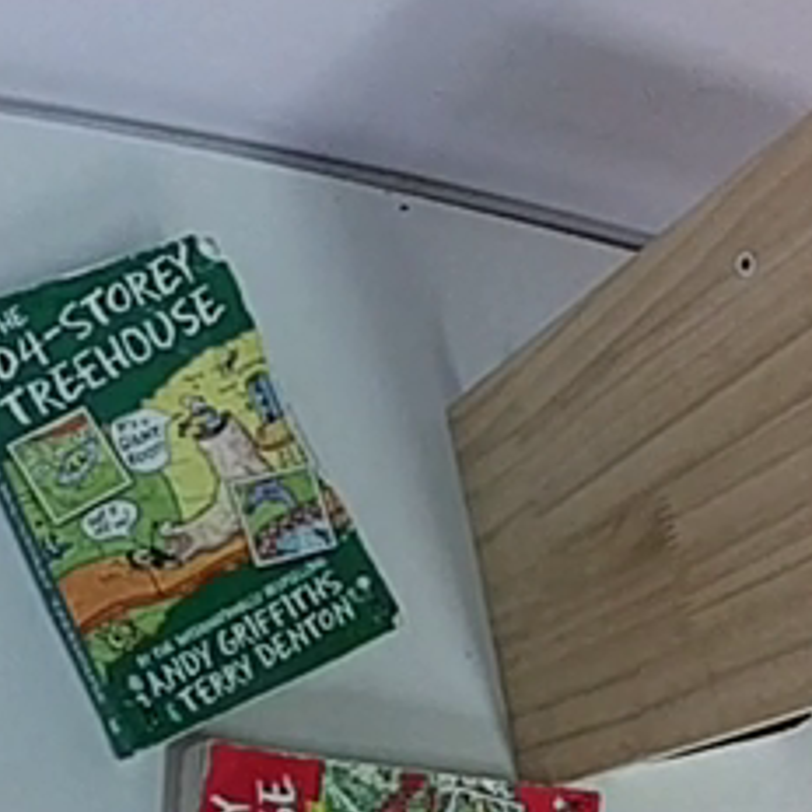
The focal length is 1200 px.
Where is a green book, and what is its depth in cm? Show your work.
Location: (204, 568)
Endpoints: (68, 277), (262, 693)
Size in the image = sqrt((262 - 68)^2 + (693 - 277)^2) = 459 px
Real size: about 19.5 cm
Distance = focal length * real size / size in the image = 1200 * 19.5 / 459 = 51.0 cm
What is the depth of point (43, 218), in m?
0.55
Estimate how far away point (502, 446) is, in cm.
56.5
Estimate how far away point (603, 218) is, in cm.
74.6
